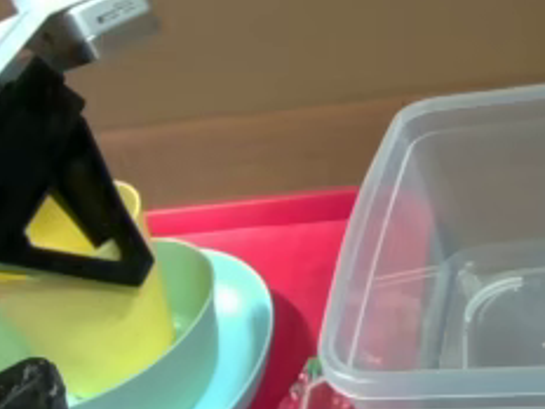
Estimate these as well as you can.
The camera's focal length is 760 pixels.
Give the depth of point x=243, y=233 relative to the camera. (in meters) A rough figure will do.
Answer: The depth of point x=243, y=233 is 0.50 m.
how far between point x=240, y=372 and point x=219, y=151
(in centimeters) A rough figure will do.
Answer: Point x=219, y=151 lies at a distance from point x=240, y=372 of about 28 cm.
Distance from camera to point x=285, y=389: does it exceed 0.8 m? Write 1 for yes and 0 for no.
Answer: 0
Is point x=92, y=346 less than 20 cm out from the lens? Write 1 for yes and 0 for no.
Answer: 0
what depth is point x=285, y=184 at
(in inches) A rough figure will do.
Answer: Seen from the camera, point x=285, y=184 lies at a depth of 21 in.
